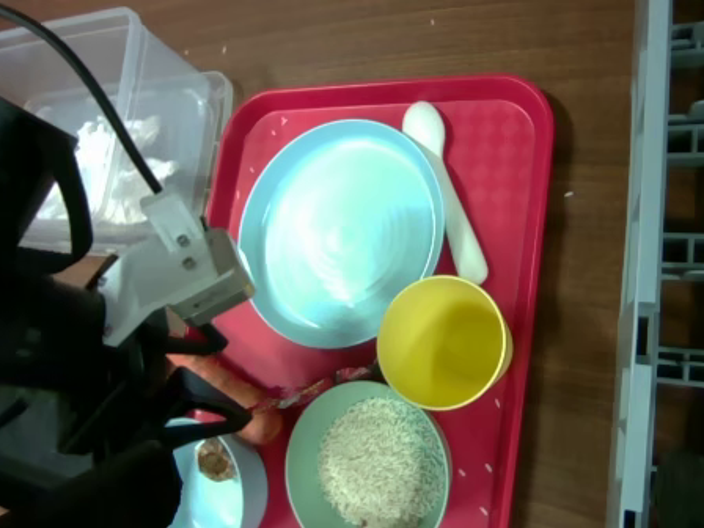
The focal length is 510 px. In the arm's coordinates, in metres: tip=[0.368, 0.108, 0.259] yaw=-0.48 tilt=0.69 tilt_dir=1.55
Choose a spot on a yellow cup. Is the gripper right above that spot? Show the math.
Yellow cup: pixel (443, 338)
Going straight down, the gripper lands at: (549, 402)
Error right in the image ≈ -0.070 m
Error up in the image ≈ 0.044 m
Image right, in the arm's axes = (cos(yaw), sin(yaw)) = (cos(-0.48), sin(-0.48)) = (0.887, -0.462)
Image up, in the arm's axes = (-sin(yaw), cos(yaw)) = (0.462, 0.887)
Move = error right × image right + error up × image up = -0.070 × (0.887, -0.462) + 0.044 × (0.462, 0.887) = (-0.042, 0.071) m
Target = tip + move = (0.368, 0.108) + (-0.042, 0.071) = (0.326, 0.179) m
Length of the move = √((-0.042)² + 0.071²) = 0.082 m
Lined up (within 0.02 m)? 0.082 ≥ 0.02, so no
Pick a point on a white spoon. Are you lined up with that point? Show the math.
White spoon: pixel (423, 120)
Going straight down, the gripper lands at: (549, 402)
Error right in the image ≈ -0.087 m
Error up in the image ≈ 0.214 m
Image right, in the arm's axes = (cos(yaw), sin(yaw)) = (cos(-0.48), sin(-0.48)) = (0.887, -0.462)
Image up, in the arm's axes = (-sin(yaw), cos(yaw)) = (0.462, 0.887)
Move = error right × image right + error up × image up = -0.087 × (0.887, -0.462) + 0.214 × (0.462, 0.887) = (0.022, 0.230) m
Target = tip + move = (0.368, 0.108) + (0.022, 0.230) = (0.390, 0.338) m
Length of the move = √(0.022² + 0.230²) = 0.231 m
Lined up (within 0.02 m)? 0.231 ≥ 0.02, so no
